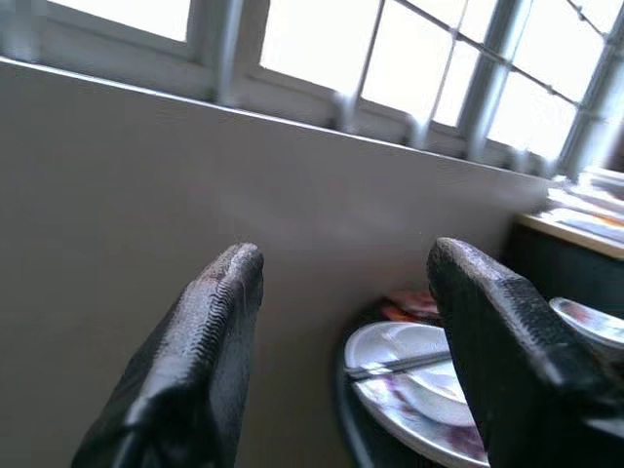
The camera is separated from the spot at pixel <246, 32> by 46 cm.
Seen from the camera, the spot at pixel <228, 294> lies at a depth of 7 cm.
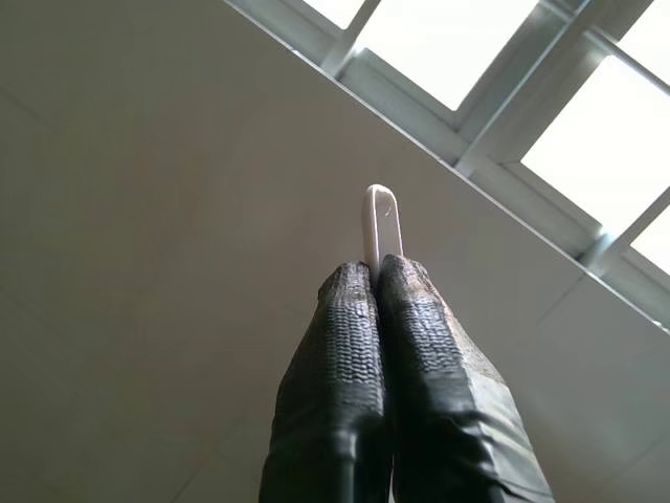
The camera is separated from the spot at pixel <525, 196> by 50 cm.
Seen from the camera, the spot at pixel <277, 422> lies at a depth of 6 cm.
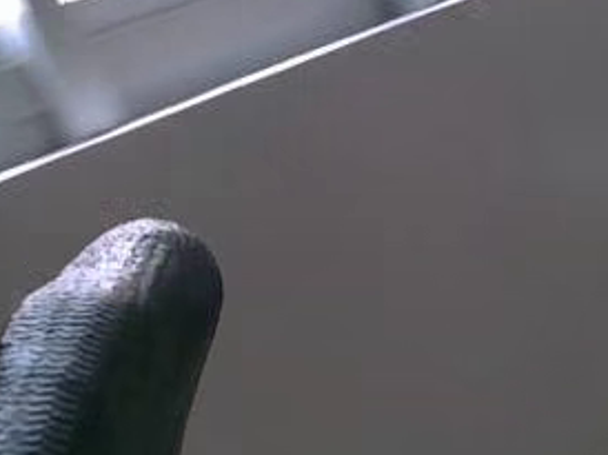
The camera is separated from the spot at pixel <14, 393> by 7 cm.
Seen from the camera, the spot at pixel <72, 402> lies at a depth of 7 cm.
